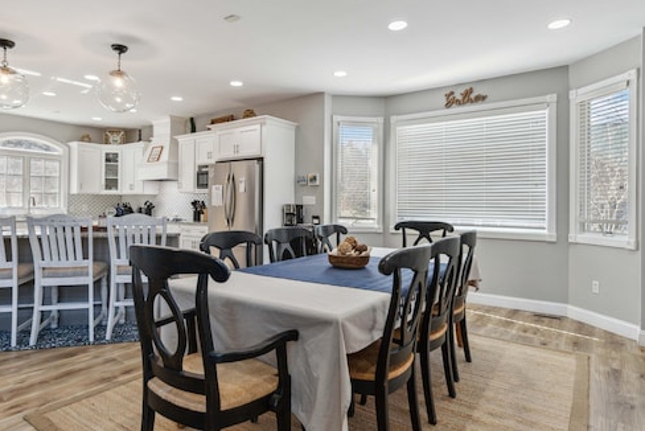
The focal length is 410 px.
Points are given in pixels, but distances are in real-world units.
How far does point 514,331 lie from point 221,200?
12.6 feet

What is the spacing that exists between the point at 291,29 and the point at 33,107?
4836 millimetres

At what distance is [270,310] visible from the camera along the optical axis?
158 centimetres

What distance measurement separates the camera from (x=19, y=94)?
332 centimetres

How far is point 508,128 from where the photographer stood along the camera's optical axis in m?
4.92

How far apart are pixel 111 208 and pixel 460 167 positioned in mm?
6465

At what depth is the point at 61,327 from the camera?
3.68 m

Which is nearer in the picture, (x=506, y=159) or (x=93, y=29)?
(x=93, y=29)

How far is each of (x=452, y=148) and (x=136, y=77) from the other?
392 centimetres

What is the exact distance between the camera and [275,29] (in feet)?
11.9

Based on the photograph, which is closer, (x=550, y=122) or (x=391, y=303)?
(x=391, y=303)

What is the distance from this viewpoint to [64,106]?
6026 millimetres

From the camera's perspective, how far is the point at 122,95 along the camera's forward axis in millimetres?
3449

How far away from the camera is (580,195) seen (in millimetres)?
4445

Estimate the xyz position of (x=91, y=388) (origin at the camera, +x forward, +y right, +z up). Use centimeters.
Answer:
(246, -147, -110)

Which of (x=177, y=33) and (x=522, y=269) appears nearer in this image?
(x=177, y=33)

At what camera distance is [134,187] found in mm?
7366

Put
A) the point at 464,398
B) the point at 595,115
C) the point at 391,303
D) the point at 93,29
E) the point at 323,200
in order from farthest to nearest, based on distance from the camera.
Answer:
the point at 323,200 → the point at 595,115 → the point at 93,29 → the point at 464,398 → the point at 391,303

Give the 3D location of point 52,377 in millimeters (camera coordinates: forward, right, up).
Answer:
(2590, -1819, -1090)

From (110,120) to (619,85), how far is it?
7282 mm

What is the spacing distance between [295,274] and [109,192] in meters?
6.45

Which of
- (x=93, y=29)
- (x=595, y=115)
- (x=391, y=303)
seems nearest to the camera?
(x=391, y=303)

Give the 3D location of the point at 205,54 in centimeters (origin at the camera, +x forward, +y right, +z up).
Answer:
(414, -119, 162)
